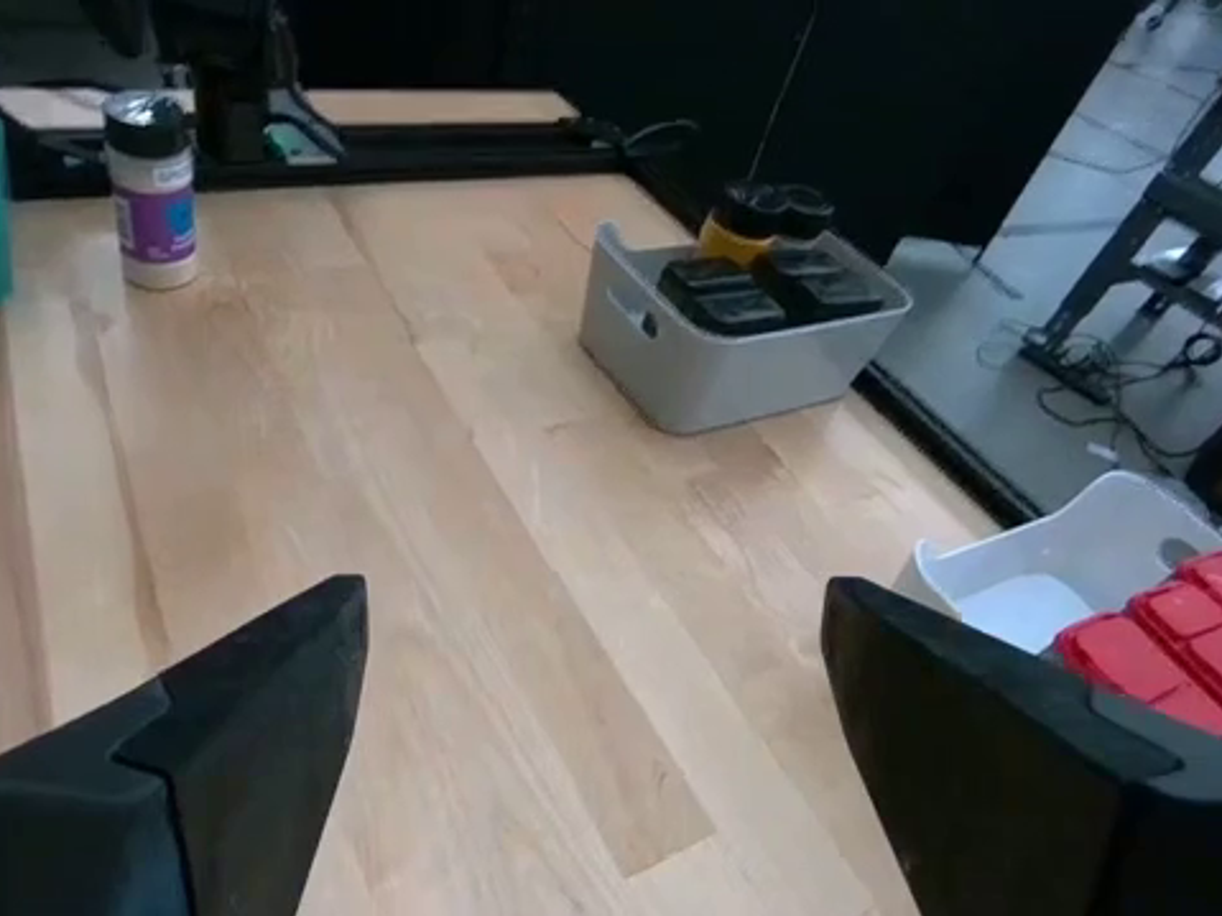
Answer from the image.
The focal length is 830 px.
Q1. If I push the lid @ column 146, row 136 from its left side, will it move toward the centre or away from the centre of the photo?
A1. Toward the centre.

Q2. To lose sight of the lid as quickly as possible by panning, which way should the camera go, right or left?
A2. Right.

